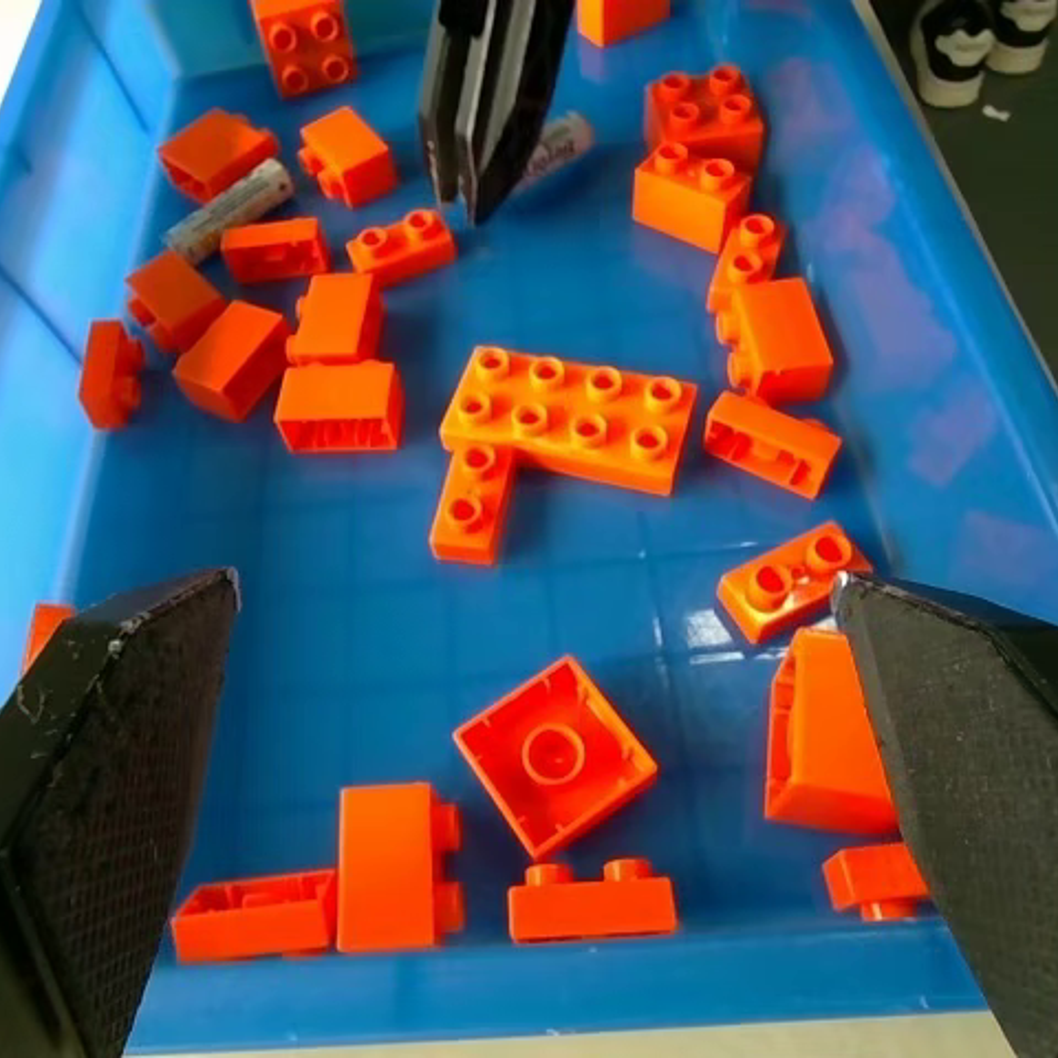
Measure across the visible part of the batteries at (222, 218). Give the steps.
Actual span ~ 4.3 cm
Endpoints: (175, 253), (286, 172)
Span in pixels = sqrt((286 - 175)**2 + (253 - 172)**2) = 137 px
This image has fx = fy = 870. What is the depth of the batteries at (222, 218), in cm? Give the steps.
Depth = focal length * actual span / span in pixels = 870 * 4.3 / 137 = 27.3 cm
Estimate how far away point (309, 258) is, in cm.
25.7
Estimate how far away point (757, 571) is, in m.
0.184
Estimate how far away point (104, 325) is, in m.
0.241
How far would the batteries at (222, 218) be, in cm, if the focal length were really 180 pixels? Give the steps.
Depth = focal length * actual span / span in pixels = 180 * 4.3 / 137 = 5.6 cm
